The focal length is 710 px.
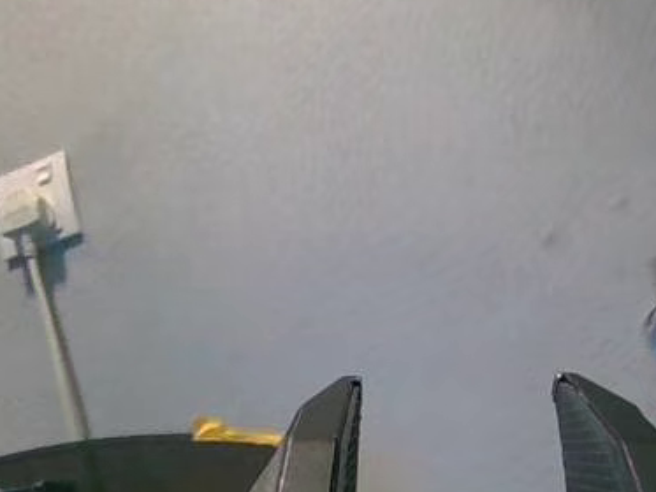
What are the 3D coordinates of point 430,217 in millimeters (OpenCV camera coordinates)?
(89, -25, 617)

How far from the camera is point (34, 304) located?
2.412ft

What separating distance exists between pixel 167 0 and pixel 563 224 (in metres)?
0.491

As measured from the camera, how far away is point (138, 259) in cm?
70.7

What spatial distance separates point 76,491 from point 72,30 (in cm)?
55.2

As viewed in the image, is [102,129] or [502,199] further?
[102,129]

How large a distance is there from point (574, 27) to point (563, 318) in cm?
26.2

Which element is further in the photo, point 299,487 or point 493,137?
point 493,137

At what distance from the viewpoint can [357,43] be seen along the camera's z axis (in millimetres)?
697

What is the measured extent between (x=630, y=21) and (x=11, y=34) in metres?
0.676

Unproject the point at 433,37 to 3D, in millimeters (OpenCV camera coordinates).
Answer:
(99, -192, 670)

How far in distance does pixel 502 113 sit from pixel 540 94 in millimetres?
37

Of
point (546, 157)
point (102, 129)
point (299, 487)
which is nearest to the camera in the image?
point (299, 487)

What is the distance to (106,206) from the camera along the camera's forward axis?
2.427 ft

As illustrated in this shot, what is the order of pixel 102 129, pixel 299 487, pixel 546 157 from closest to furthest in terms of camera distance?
pixel 299 487, pixel 546 157, pixel 102 129

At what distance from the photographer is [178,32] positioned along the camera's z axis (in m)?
0.779

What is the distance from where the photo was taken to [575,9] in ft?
2.057

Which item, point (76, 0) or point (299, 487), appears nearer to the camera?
point (299, 487)

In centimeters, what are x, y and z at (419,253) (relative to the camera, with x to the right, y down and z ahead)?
(7.9, 0.7, 61.0)

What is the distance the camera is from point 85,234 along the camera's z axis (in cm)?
73.8

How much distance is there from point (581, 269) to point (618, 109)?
0.466ft

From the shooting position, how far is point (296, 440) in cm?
8.8

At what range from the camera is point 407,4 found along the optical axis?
2.266 feet
